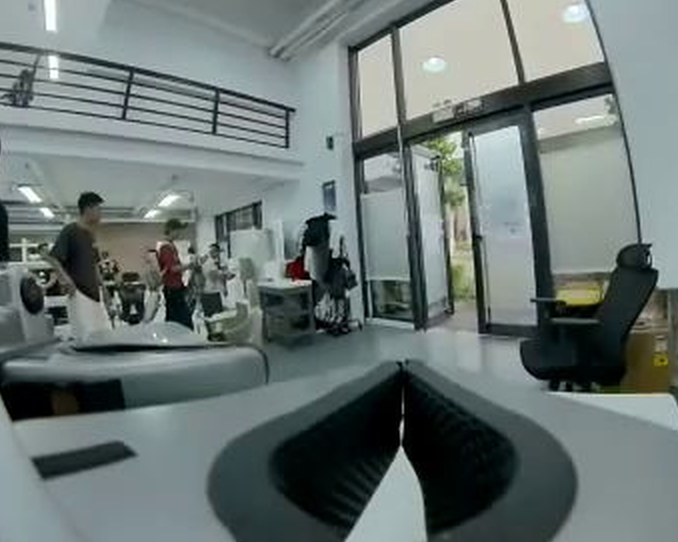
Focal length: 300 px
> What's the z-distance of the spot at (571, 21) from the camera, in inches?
That's 72.0 inches.
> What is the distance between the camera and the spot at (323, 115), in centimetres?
Looks like 432.6 centimetres.
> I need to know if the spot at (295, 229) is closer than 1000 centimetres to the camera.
yes
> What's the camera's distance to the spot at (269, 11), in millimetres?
Its depth is about 3733 millimetres.
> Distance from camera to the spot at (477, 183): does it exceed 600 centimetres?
no
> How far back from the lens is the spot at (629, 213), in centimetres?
About 188.8 centimetres.
